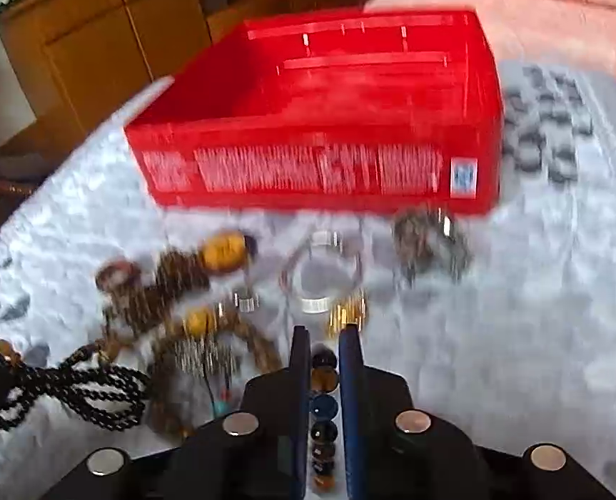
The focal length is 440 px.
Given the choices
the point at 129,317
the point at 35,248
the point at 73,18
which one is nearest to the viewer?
the point at 129,317

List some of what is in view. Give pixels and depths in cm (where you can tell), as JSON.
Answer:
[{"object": "clear thin bangle", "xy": [321, 272]}, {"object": "grey-and-white quilted bedspread", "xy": [537, 310], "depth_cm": 19.7}]

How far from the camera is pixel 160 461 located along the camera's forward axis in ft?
0.248

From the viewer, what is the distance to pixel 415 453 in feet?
0.242

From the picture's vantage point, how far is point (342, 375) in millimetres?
98

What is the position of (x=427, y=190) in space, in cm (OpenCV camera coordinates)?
(6.9, -3.4, 24.5)

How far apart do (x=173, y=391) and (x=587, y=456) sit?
0.194 metres

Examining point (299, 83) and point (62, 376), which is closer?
point (62, 376)

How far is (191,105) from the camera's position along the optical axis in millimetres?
357

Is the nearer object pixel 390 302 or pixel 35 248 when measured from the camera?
pixel 390 302

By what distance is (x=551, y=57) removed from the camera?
0.607m

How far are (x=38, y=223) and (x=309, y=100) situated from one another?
0.927 ft

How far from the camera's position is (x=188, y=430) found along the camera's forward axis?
0.189 meters

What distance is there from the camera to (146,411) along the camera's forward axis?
19.7 cm

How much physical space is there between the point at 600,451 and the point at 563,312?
76 millimetres

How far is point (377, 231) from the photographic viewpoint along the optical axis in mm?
262

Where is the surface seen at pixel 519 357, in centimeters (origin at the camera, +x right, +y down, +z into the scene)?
(9.7, 5.1, 18.3)

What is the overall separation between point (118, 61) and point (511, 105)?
162.6 centimetres
